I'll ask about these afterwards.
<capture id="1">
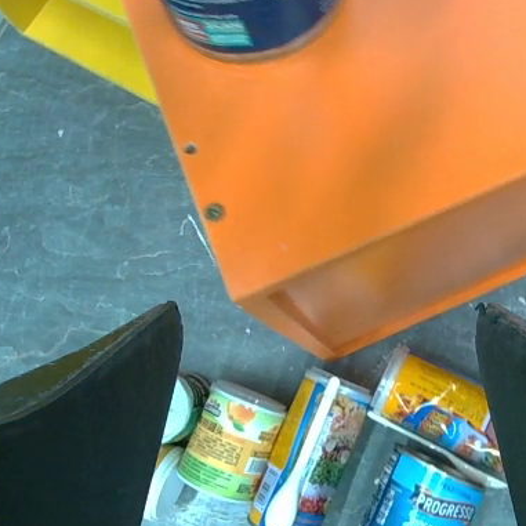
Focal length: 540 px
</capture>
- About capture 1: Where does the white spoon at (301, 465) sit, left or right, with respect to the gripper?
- Left
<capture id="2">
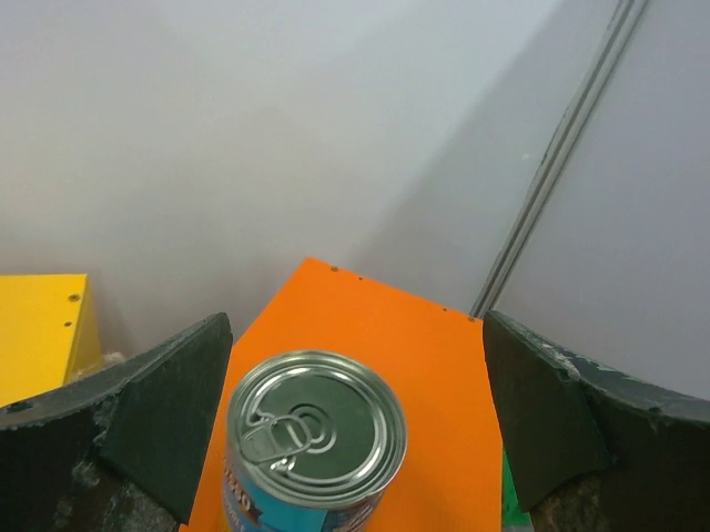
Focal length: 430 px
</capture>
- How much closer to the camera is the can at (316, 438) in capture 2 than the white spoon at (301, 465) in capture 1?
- 0.251m
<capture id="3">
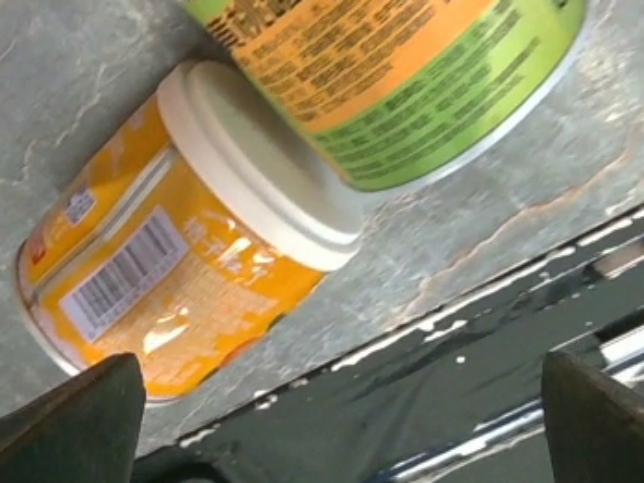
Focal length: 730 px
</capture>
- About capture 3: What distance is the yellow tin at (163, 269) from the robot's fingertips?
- 0.051m
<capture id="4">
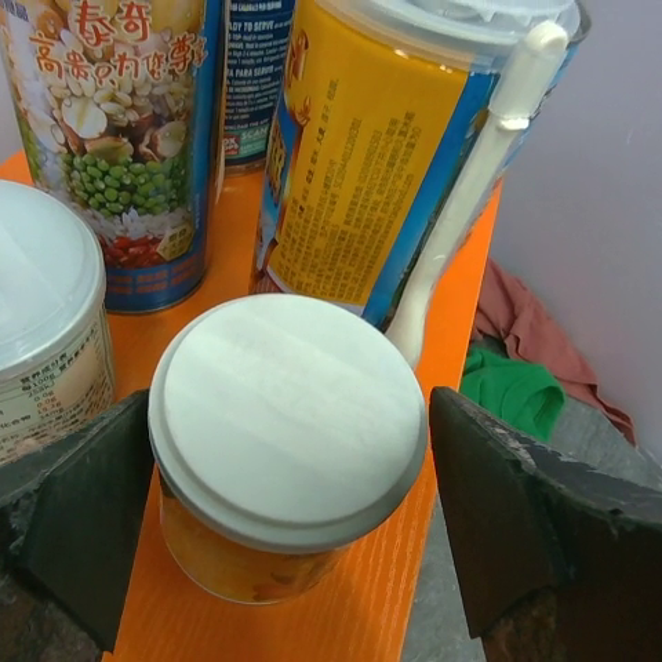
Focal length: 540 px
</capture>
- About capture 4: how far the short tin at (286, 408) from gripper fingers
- 0.027m
